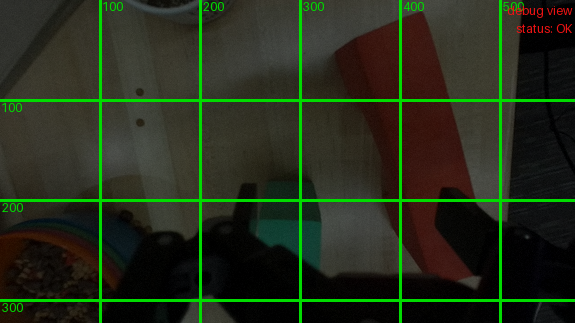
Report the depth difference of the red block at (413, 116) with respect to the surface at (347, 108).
-2.9 in

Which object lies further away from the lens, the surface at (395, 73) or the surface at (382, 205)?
the surface at (382, 205)

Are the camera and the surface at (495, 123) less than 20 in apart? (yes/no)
yes

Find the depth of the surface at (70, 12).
9.0 in

